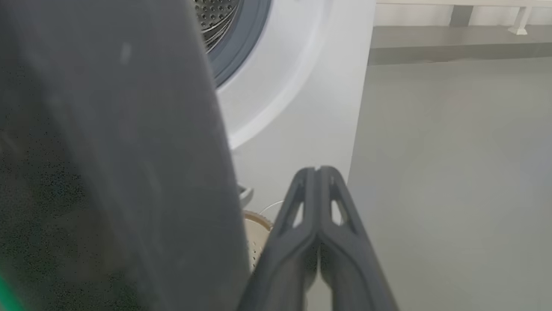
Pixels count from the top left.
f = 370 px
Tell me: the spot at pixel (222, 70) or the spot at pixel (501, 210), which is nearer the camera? spot at pixel (222, 70)
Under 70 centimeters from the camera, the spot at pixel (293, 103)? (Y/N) Y.
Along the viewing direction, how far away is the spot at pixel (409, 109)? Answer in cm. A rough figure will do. 105
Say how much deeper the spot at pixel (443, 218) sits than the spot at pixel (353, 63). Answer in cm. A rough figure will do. 26
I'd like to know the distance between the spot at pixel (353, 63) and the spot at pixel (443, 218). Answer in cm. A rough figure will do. 42
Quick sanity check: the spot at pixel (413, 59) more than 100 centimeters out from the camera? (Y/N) Y.
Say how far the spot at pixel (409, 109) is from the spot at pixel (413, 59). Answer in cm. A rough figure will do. 42
